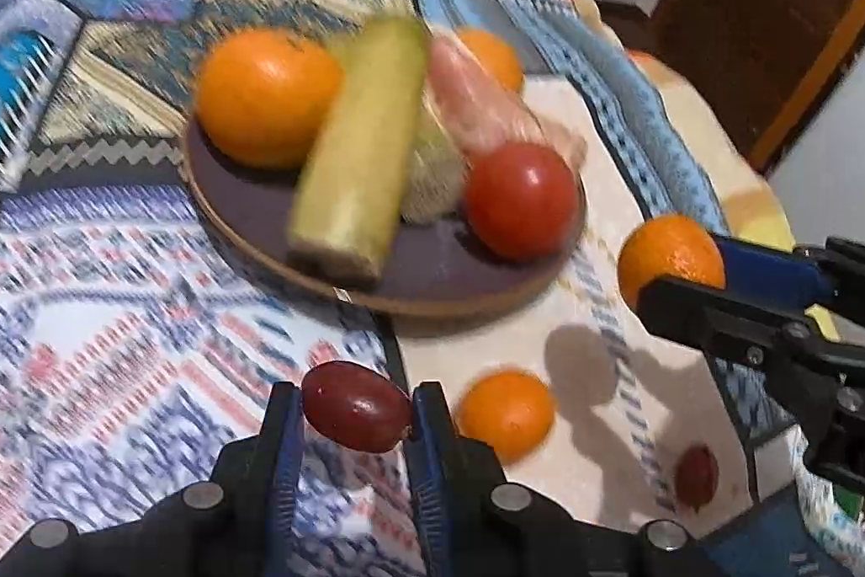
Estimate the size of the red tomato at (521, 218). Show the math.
Real size ≈ 4.8 cm
Endpoints: (521, 142), (521, 261)
Size in pixels = 261 - 142 = 119 px
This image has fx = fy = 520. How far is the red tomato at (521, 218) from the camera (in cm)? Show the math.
Depth = focal length · real size / size in pixels = 520 · 4.8 / 119 = 21.0 cm
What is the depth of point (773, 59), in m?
1.313
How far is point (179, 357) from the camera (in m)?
0.176
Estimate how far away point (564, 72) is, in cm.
33.6
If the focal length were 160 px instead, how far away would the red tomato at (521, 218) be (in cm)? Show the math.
Depth = focal length · real size / size in pixels = 160 · 4.8 / 119 = 6.5 cm
